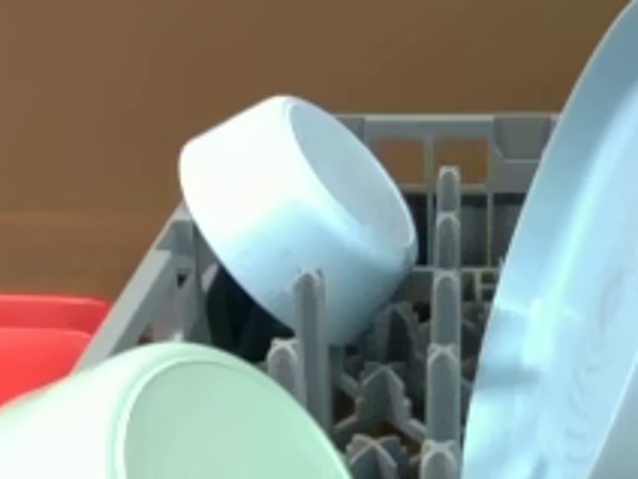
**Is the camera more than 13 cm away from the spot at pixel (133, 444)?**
Yep.

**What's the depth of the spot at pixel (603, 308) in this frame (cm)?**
In this image, the depth of the spot at pixel (603, 308) is roughly 30.2 cm.

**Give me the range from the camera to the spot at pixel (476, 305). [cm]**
Seen from the camera, the spot at pixel (476, 305) lies at a depth of 45.6 cm.

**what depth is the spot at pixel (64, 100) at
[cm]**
By my estimate, the spot at pixel (64, 100) is 63.5 cm from the camera.

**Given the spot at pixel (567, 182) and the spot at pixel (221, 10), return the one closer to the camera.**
In the comparison between the spot at pixel (567, 182) and the spot at pixel (221, 10), the closer to the camera is the spot at pixel (567, 182).

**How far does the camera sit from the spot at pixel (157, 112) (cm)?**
From where the picture was taken, the spot at pixel (157, 112) is about 62.7 cm away.

